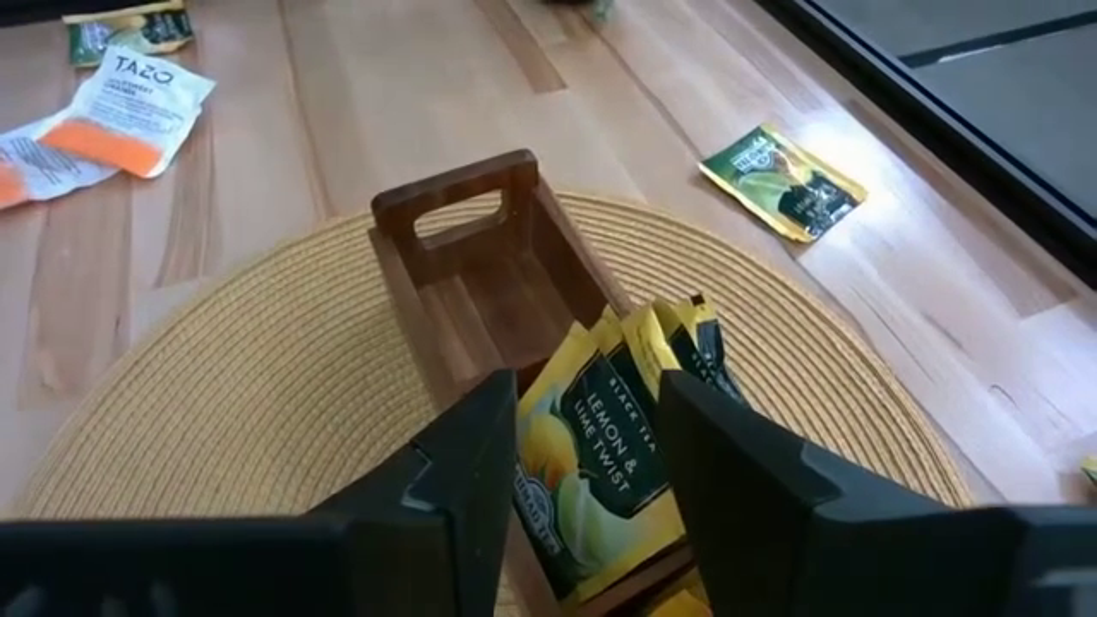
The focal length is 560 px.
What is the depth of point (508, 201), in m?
0.245
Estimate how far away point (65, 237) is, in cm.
28.4
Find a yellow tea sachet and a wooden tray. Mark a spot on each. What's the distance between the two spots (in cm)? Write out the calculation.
Yellow tea sachet: pixel (782, 182), depth ≈ 31.5 cm
Wooden tray: pixel (492, 281), depth ≈ 26.5 cm
Gap across the image ≈ 16.9 cm
Depth gap = 31.5 − 26.5 = 5.0 cm
Total distance = √(gap across the image² + depth gap²) = √(16.9² + 5.0²) = 17.6 cm
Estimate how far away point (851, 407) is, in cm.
23.9
